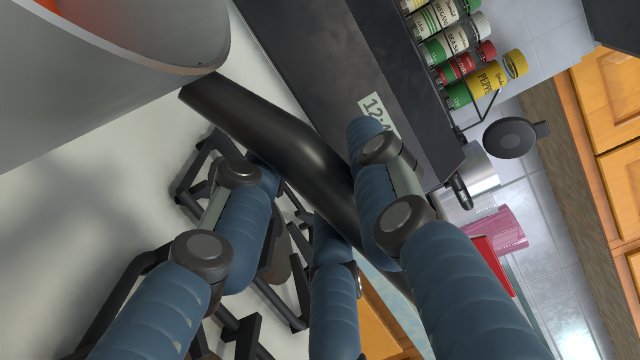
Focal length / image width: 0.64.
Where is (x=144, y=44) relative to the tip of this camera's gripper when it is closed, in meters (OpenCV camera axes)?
(-0.074, -0.057, 0.006)

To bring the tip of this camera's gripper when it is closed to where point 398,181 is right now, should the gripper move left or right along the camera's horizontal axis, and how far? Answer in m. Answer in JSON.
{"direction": "right", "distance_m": 0.021}

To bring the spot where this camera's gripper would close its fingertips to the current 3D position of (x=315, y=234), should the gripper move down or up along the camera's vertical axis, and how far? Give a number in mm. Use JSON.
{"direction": "down", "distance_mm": 22}

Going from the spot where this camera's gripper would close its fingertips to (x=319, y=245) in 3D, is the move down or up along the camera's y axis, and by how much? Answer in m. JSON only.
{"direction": "down", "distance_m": 0.025}

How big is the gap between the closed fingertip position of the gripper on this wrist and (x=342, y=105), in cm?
44.2

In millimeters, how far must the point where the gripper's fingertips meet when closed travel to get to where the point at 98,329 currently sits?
154

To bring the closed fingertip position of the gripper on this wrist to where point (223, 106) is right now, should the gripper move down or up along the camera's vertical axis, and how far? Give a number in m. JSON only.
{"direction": "up", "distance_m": 0.023}

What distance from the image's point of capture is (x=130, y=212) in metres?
0.31

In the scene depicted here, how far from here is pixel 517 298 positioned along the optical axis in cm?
163.4

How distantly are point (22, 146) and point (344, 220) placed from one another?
0.324 ft

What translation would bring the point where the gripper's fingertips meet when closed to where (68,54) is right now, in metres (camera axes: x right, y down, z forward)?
(-0.048, -0.024, -0.088)

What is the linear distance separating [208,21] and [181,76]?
0.224 ft

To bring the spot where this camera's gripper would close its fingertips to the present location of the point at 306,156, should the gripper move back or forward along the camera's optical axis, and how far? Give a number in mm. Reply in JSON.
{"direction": "back", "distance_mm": 30}

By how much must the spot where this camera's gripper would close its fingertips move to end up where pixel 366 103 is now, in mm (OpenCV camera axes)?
(66, -110, 426)

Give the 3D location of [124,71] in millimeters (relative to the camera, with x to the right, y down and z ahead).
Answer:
(-43, -24, 90)

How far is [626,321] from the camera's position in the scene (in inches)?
52.23

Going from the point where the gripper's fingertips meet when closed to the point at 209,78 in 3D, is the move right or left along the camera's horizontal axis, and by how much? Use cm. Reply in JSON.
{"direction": "left", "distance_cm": 3.5}

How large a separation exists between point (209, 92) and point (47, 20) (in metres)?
0.06

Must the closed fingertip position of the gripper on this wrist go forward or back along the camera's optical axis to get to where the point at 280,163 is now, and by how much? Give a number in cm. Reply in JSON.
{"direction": "back", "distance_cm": 2.9}

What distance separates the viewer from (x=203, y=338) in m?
0.27
